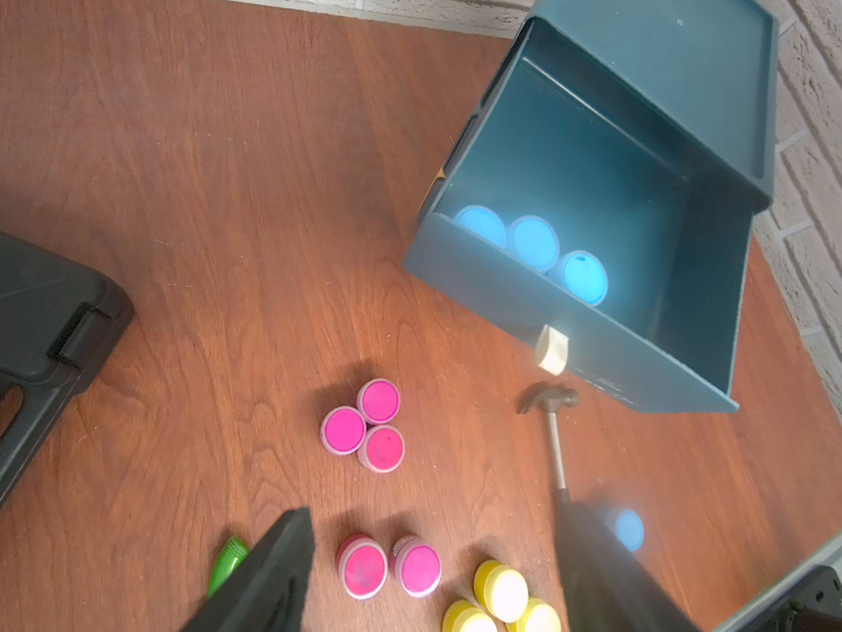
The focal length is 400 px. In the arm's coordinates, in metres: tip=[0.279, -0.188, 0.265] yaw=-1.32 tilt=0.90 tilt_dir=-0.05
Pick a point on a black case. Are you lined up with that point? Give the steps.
Black case: pixel (2, 316)
Spot straight below the gripper: (330, 477)
Offset right in the picture ≈ -0.199 m
Offset up in the picture ≈ 0.086 m
Picture right, in the arm's axes = (cos(yaw), sin(yaw)) = (cos(-1.32), sin(-1.32)) = (0.248, -0.969)
Picture up, in the arm's axes = (-sin(yaw), cos(yaw)) = (0.969, 0.248)
Move = offset right × picture right + offset up × picture up = -0.199 × (0.248, -0.969) + 0.086 × (0.969, 0.248) = (0.034, 0.214) m
Target = tip + move = (0.279, -0.188) + (0.034, 0.214) = (0.313, 0.026) m
Length of the move = √(0.034² + 0.214²) = 0.217 m
Lined up (within 0.02 m)? 0.217 ≥ 0.02, so no
